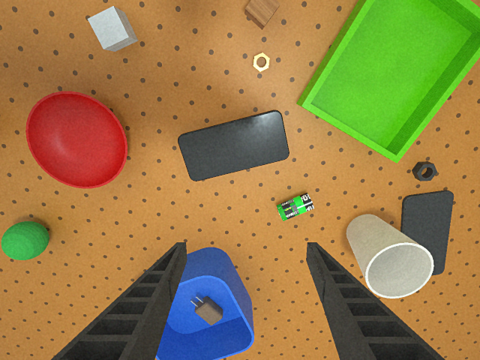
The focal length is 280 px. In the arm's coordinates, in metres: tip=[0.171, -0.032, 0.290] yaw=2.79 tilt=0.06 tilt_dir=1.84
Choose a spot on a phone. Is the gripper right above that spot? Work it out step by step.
Phone: pixel (234, 145)
Where the gripper would land: (239, 141)
Offset right in the image ≈ -0.007 m
Offset up in the image ≈ -0.006 m
Image right, in the arm's axes = (cos(yaw), sin(yaw)) = (cos(2.79), sin(2.79)) = (-0.939, 0.344)
Image up, in the arm's axes = (-sin(yaw), cos(yaw)) = (-0.344, -0.939)
Move = offset right × image right + offset up × image up = -0.007 × (-0.939, 0.344) + (-0.006) × (-0.344, -0.939) = (0.009, 0.003) m
Target = tip + move = (0.171, -0.032) + (0.009, 0.003) = (0.180, -0.029) m
Distance to move = √(0.009² + 0.003²) = 0.009 m
Lined up (within 0.02 m)? 0.009 < 0.02, so yes
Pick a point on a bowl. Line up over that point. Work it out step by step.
Bowl: pixel (76, 139)
Where the gripper would land: (239, 141)
Offset right in the image ≈ -0.226 m
Offset up in the image ≈ 0.006 m
Image right, in the arm's axes = (cos(yaw), sin(yaw)) = (cos(2.79), sin(2.79)) = (-0.939, 0.344)
Image up, in the arm's axes = (-sin(yaw), cos(yaw)) = (-0.344, -0.939)
Move = offset right × image right + offset up × image up = -0.226 × (-0.939, 0.344) + 0.006 × (-0.344, -0.939) = (0.210, -0.083) m
Target = tip + move = (0.171, -0.032) + (0.210, -0.083) = (0.381, -0.115) m
Distance to move = √(0.210² + (-0.083)²) = 0.226 m
Lined up before the move (within 0.02 m)? 0.226 ≥ 0.02, so no
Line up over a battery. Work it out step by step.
Battery: pixel (295, 206)
Where the gripper would land: (239, 141)
Offset right in the image ≈ 0.079 m
Offset up in the image ≈ -0.094 m
Image right, in the arm's axes = (cos(yaw), sin(yaw)) = (cos(2.79), sin(2.79)) = (-0.939, 0.344)
Image up, in the arm's axes = (-sin(yaw), cos(yaw)) = (-0.344, -0.939)
Move = offset right × image right + offset up × image up = 0.079 × (-0.939, 0.344) + (-0.094) × (-0.344, -0.939) = (-0.042, 0.115) m
Target = tip + move = (0.171, -0.032) + (-0.042, 0.115) = (0.129, 0.083) m
Distance to move = √((-0.042)² + 0.115²) = 0.122 m
Lined up before the move (within 0.02 m)? 0.122 ≥ 0.02, so no
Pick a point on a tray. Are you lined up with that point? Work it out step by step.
Tray: pixel (394, 70)
Where the gripper would land: (239, 141)
Offset right in the image ≈ 0.202 m
Offset up in the image ≈ 0.090 m
Image right, in the arm's axes = (cos(yaw), sin(yaw)) = (cos(2.79), sin(2.79)) = (-0.939, 0.344)
Image up, in the arm's axes = (-sin(yaw), cos(yaw)) = (-0.344, -0.939)
Move = offset right × image right + offset up × image up = 0.202 × (-0.939, 0.344) + 0.090 × (-0.344, -0.939) = (-0.221, -0.015) m
Target = tip + move = (0.171, -0.032) + (-0.221, -0.015) = (-0.050, -0.047) m
Distance to move = √((-0.221)² + (-0.015)²) = 0.222 m
Lined up (within 0.02 m)? 0.222 ≥ 0.02, so no
